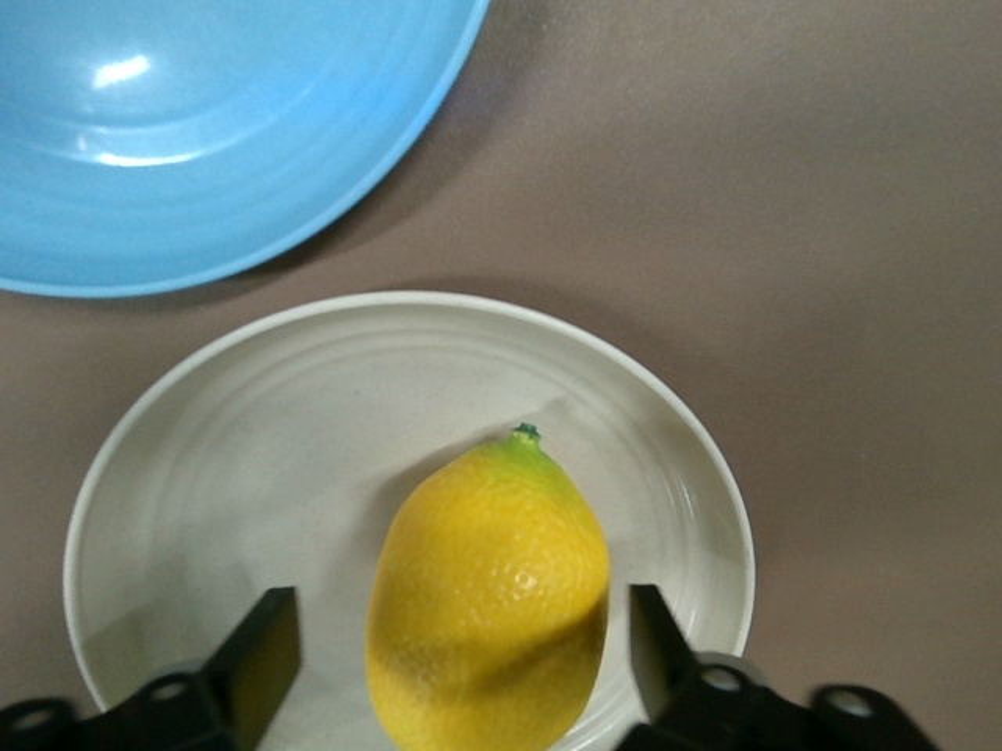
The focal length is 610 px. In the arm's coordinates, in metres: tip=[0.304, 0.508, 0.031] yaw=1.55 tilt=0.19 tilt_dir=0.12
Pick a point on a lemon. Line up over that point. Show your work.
Lemon: at (489, 592)
Where the gripper would land: (465, 598)
Gap right in the picture ≈ 0.007 m
Gap up in the picture ≈ 0.019 m
Picture right, in the arm's axes = (cos(yaw), sin(yaw)) = (cos(1.55), sin(1.55)) = (0.021, 1.000)
Picture up, in the arm's axes = (-sin(yaw), cos(yaw)) = (-1.000, 0.021)
Move = gap right · picture right + gap up · picture up = 0.007 · (0.021, 1.000) + 0.019 · (-1.000, 0.021) = (-0.019, 0.007) m
Target = tip + move = (0.304, 0.508) + (-0.019, 0.007) = (0.285, 0.515) m
Distance to move = √((-0.019)² + 0.007²) = 0.02025 m
Lined up before moving (within 0.02 m)? 0.02025 ≥ 0.02, so no
